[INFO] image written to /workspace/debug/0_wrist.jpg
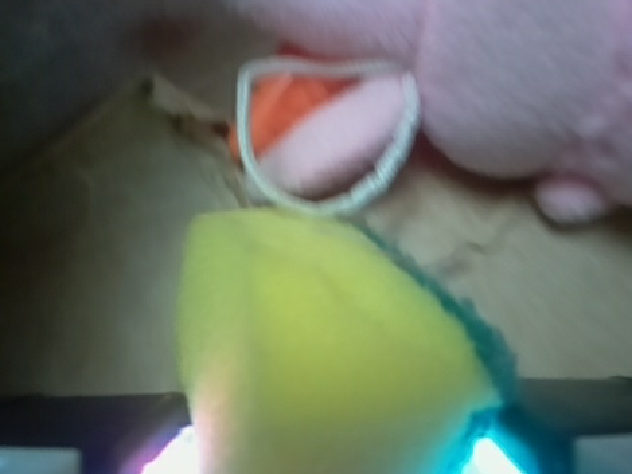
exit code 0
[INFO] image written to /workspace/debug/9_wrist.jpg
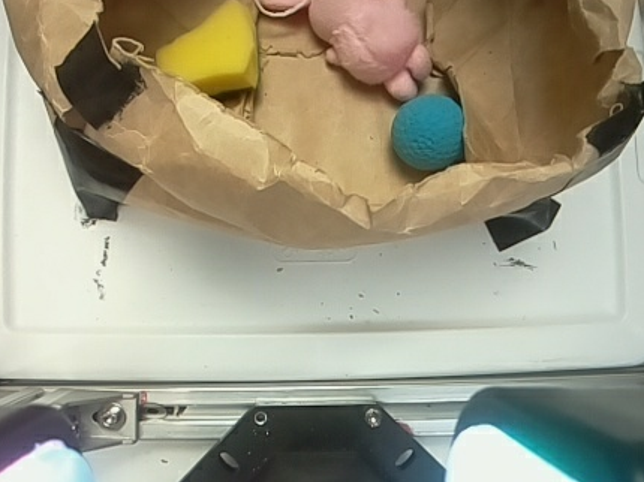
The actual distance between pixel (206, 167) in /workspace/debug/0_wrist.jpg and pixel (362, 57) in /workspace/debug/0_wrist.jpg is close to 1.3 inches.
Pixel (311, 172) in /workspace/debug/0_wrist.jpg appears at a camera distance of 2.8 inches.
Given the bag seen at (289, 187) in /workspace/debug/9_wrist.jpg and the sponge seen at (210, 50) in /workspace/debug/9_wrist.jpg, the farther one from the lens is the sponge.
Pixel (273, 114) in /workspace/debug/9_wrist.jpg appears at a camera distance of 11.0 inches.
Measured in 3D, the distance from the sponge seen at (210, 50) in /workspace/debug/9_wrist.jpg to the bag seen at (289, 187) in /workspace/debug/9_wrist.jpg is 5.0 inches.
